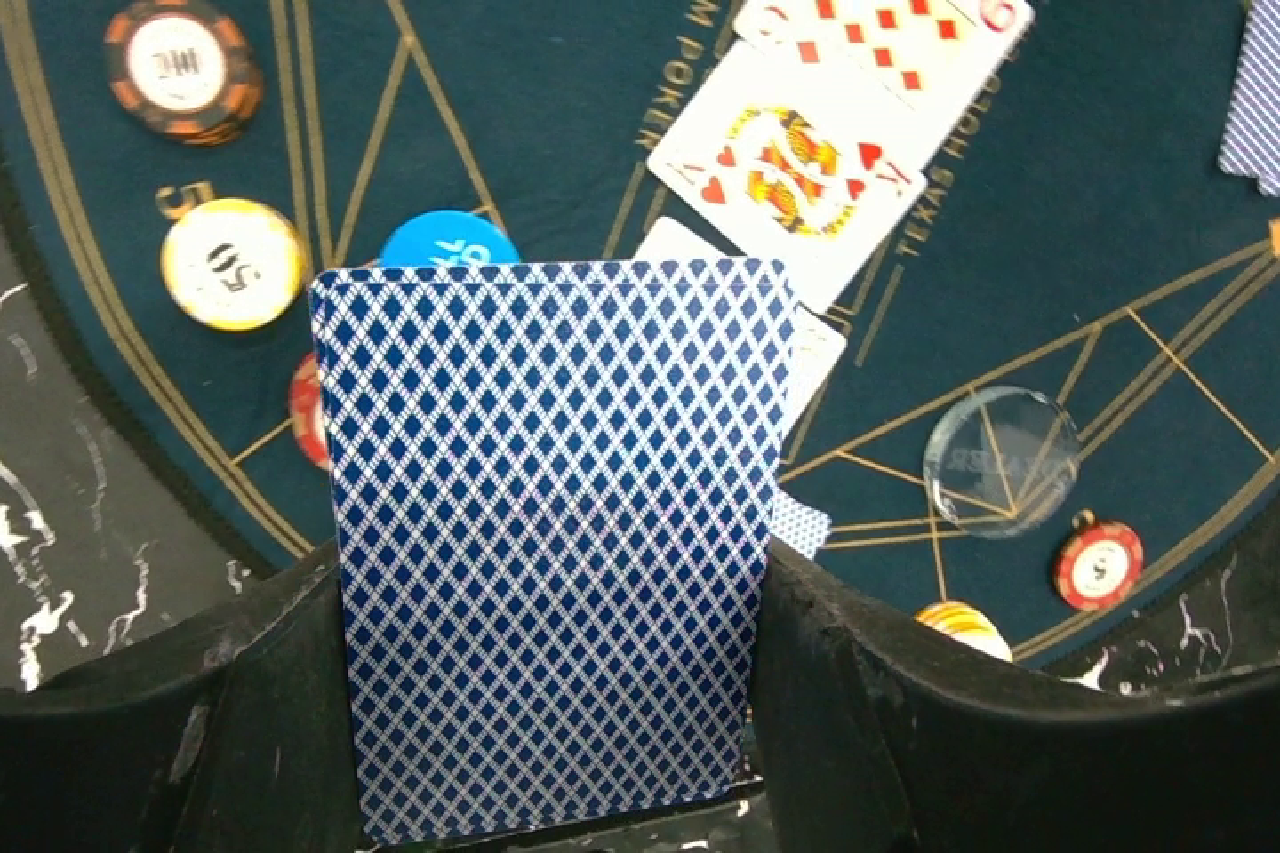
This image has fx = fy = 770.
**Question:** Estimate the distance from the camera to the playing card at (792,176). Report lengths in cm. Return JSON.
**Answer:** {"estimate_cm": 27.4}

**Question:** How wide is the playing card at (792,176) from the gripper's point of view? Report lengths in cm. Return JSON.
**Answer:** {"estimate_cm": 5.6}

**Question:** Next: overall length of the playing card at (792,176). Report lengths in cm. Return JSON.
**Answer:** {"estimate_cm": 8.8}

